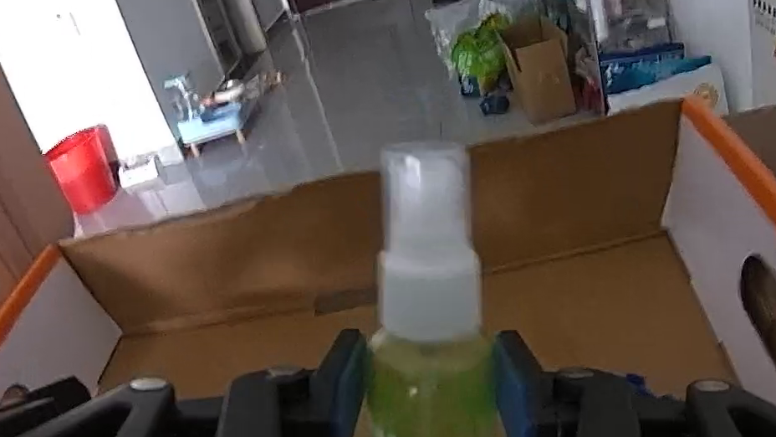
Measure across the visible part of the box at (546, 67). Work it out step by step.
Physical size ≈ 19.6 cm
Edges: (510, 76), (568, 63)
Size in pixels = sqrt((568 - 510)^2 + (76 - 63)^2) = 59 px
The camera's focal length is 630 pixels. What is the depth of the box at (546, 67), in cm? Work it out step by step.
Depth = focal length * physical size / size in pixels = 630 * 19.6 / 59 = 209.3 cm
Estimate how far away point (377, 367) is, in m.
0.119
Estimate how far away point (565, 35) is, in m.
1.944
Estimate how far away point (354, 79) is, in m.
3.004
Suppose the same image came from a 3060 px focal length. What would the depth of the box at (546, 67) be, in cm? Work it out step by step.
Depth = focal length * physical size / size in pixels = 3060 * 19.6 / 59 = 1016.5 cm
